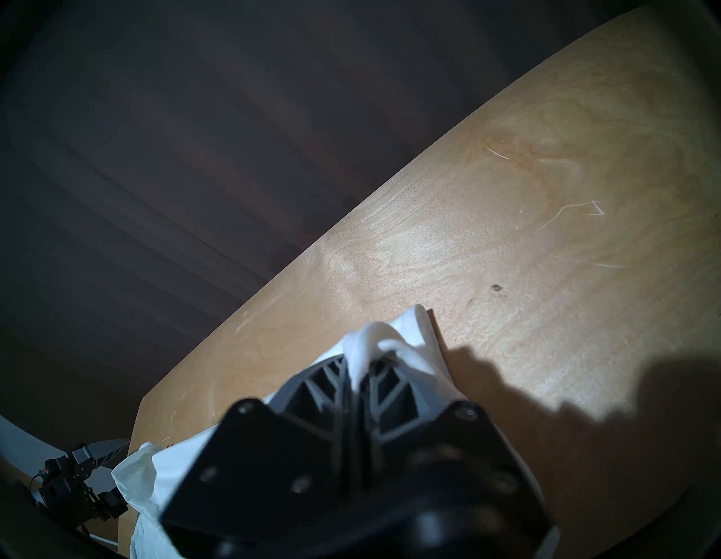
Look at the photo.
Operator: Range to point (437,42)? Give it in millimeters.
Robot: 578mm
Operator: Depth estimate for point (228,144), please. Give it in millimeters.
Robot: 707mm
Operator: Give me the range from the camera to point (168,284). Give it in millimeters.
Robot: 1031mm
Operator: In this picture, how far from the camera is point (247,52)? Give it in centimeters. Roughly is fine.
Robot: 56cm
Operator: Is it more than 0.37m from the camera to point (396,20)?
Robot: yes
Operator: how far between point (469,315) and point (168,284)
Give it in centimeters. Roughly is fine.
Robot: 120cm
